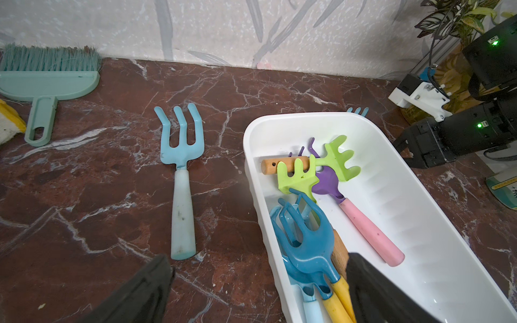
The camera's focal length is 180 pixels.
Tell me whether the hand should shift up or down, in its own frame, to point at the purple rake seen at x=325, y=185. down
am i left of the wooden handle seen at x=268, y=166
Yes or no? yes
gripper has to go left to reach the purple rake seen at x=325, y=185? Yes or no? no
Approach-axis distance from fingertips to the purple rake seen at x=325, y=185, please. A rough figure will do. 19 centimetres
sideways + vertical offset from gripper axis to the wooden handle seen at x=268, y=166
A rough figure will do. right by 2 centimetres, then down by 4 centimetres
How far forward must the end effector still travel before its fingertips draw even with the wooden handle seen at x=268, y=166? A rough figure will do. 17 centimetres
